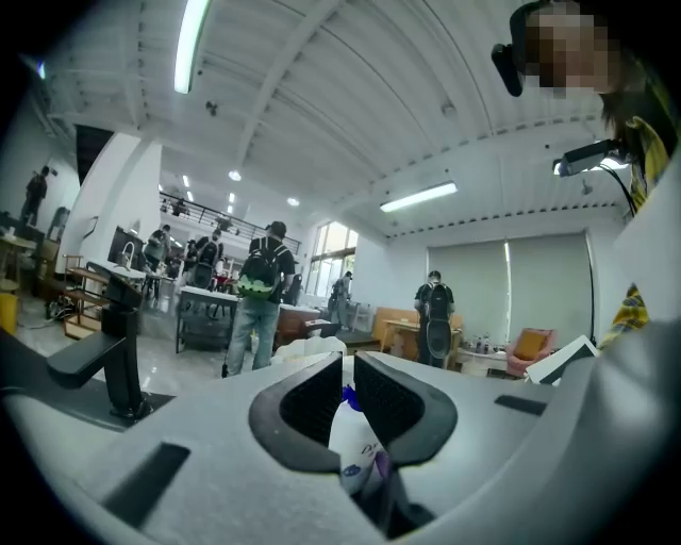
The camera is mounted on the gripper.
i need the depth for the spot at pixel x=369, y=203 -> 303 cm
Could you work out the distance between the spot at pixel x=482, y=230 and the spot at pixel x=353, y=209? -> 278 cm
Who's closer to the camera, the spot at pixel x=429, y=266 or the spot at pixel x=482, y=230? -> the spot at pixel x=482, y=230
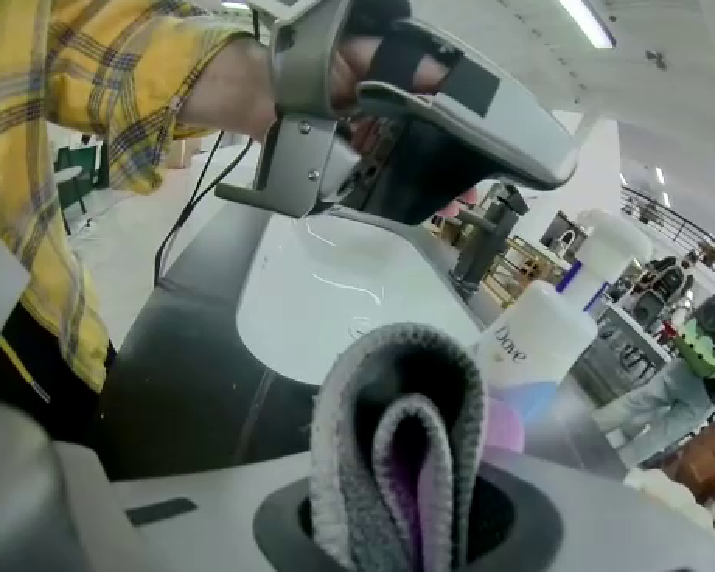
i need the depth for the spot at pixel x=213, y=271 -> 25 cm
Could you work out the distance between the spot at pixel x=213, y=271 and the spot at pixel x=426, y=255? -> 41 cm
Who's closer to the camera, the spot at pixel x=207, y=381 or the spot at pixel x=518, y=115? -> the spot at pixel x=518, y=115
